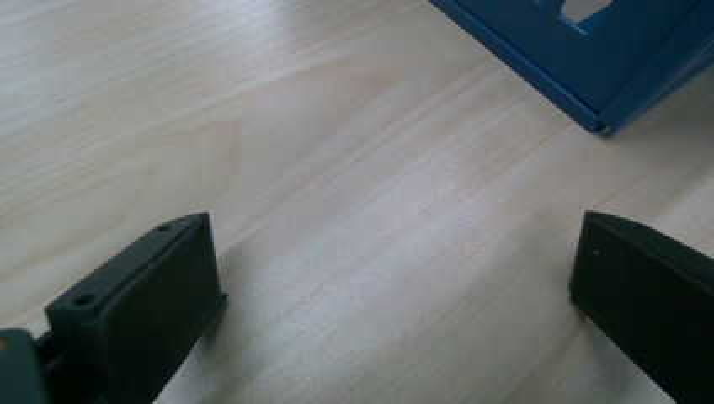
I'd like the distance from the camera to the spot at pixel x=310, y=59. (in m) 0.142 m
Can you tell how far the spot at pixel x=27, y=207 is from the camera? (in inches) 4.5 in
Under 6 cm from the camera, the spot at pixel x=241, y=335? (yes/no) no
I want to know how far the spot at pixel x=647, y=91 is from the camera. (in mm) 104 mm
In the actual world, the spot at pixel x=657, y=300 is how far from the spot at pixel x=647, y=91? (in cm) 7.0 cm
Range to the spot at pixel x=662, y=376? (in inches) 2.5 in
